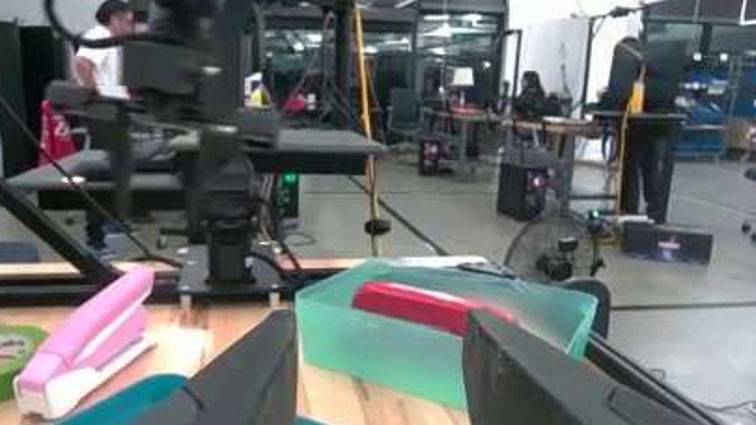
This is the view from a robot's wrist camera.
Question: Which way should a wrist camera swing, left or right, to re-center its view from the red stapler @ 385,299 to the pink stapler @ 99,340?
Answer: Left.

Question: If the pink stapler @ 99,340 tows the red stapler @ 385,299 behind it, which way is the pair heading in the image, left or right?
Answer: Left.

